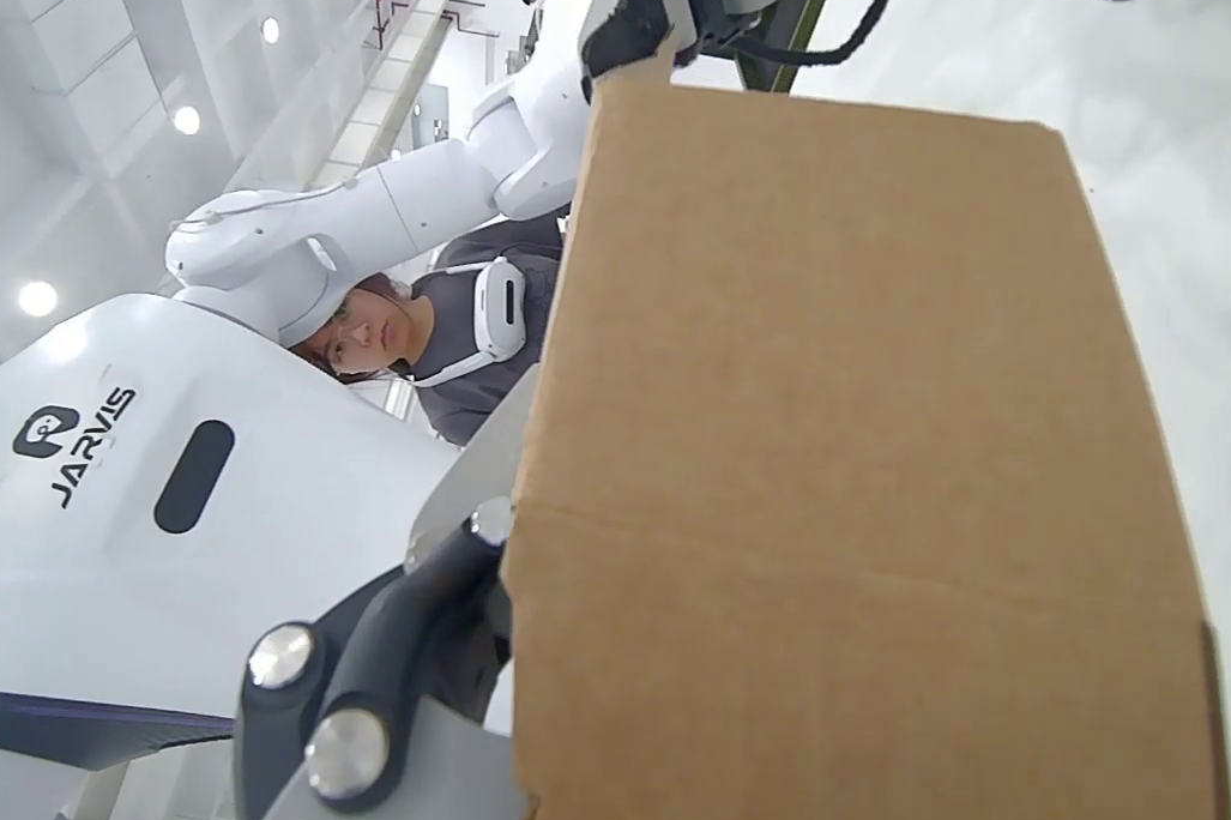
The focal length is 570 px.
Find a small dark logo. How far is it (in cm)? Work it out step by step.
Pixel: (48, 422)
Endpoints: (29, 457), (61, 406)
Size in the image = √((61 - 29)² + (457 - 406)²) = 60 px
True size ≈ 3.0 cm
Depth = focal length · true size / size in the image = 570 · 3.0 / 60 = 28.5 cm
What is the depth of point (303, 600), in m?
0.336
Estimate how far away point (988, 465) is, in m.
0.063
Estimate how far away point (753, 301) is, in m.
0.075
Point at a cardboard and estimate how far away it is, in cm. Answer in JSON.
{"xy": [869, 676], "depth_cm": 5.2}
